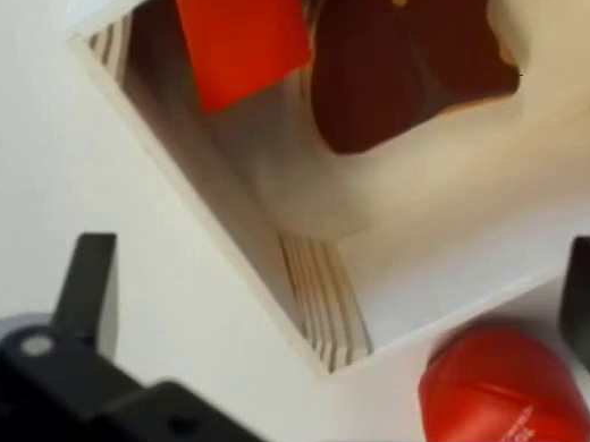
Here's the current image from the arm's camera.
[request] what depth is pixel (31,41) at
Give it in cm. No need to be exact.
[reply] approx. 25 cm
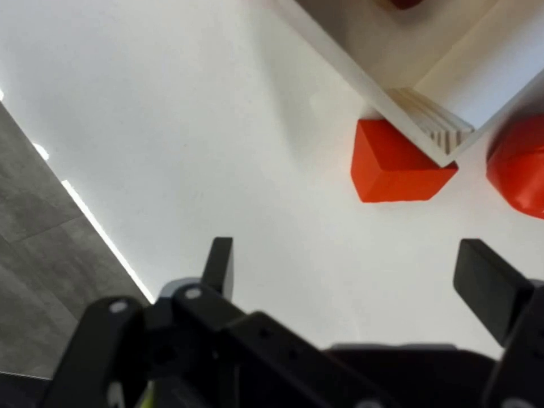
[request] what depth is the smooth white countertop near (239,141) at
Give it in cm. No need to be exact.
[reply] approx. 22 cm
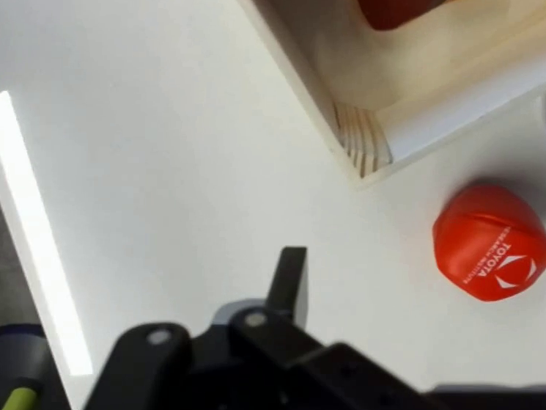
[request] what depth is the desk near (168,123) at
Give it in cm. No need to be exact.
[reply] approx. 26 cm
